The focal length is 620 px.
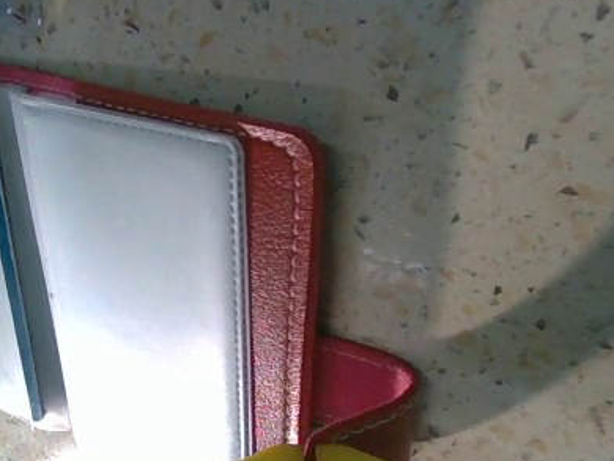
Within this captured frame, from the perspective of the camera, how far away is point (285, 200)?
4.08 inches

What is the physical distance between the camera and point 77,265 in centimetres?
13.3

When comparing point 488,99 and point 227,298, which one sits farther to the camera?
point 227,298

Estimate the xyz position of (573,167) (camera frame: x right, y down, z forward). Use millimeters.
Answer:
(38, -9, 87)

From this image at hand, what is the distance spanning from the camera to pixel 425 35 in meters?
0.09

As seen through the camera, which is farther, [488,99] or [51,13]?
[51,13]

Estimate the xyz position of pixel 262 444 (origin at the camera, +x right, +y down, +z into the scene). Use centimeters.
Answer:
(-0.9, 4.5, 12.8)

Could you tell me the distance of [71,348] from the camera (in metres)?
0.15

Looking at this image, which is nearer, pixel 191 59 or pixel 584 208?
pixel 584 208

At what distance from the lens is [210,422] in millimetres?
133

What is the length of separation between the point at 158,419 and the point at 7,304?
1.98 inches

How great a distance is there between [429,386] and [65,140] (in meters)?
0.09

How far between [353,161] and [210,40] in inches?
1.33

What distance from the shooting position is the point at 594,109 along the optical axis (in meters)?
0.08

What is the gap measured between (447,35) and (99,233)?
78mm

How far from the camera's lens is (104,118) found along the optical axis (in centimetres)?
11.6

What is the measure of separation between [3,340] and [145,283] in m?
0.06

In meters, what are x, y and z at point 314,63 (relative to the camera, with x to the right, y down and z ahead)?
(0.001, -0.027, 0.102)

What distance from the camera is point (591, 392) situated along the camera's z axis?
0.10 m

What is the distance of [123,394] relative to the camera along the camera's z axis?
0.476 feet
